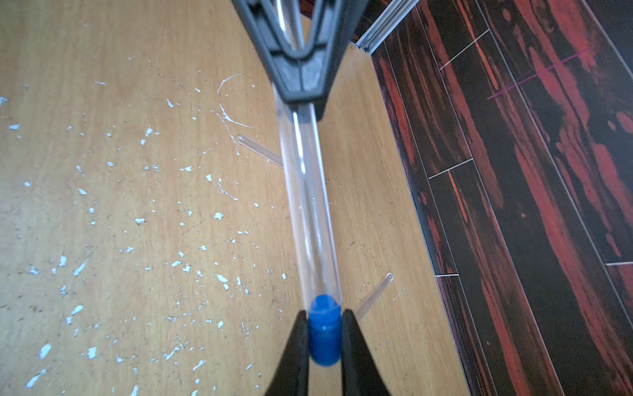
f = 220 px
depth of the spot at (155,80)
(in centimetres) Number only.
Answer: 29.8
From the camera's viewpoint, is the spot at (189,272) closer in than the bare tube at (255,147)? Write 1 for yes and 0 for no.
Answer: 1
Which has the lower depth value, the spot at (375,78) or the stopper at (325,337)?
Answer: stopper at (325,337)
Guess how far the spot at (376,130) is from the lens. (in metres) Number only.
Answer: 0.585
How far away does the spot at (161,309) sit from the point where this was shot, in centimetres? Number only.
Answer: 23.0
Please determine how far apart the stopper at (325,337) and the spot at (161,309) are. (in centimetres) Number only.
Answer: 22.8
